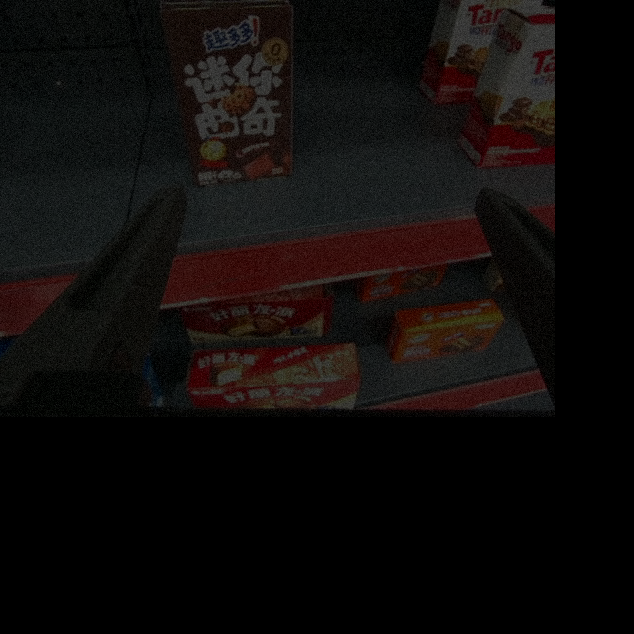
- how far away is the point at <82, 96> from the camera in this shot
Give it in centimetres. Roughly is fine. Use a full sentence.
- In camera coordinates, the point at <82, 96> has a depth of 46 centimeters.
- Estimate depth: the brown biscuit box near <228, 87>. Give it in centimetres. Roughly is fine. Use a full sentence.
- From the look of it, the brown biscuit box near <228, 87> is 26 centimeters from the camera.
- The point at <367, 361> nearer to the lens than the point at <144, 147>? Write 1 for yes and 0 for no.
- 0
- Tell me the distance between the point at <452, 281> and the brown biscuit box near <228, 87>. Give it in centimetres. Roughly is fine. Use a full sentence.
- The estimated distance from the brown biscuit box near <228, 87> to the point at <452, 281> is 54 centimeters.
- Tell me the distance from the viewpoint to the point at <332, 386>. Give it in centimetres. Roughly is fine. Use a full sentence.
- The z-distance from the camera to the point at <332, 386> is 46 centimeters.
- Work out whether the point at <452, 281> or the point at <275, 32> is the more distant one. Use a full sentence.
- Between the point at <452, 281> and the point at <275, 32>, the greater distance from the camera belongs to the point at <452, 281>.
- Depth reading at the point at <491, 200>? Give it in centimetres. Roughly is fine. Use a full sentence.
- The range from the camera to the point at <491, 200> is 11 centimeters.
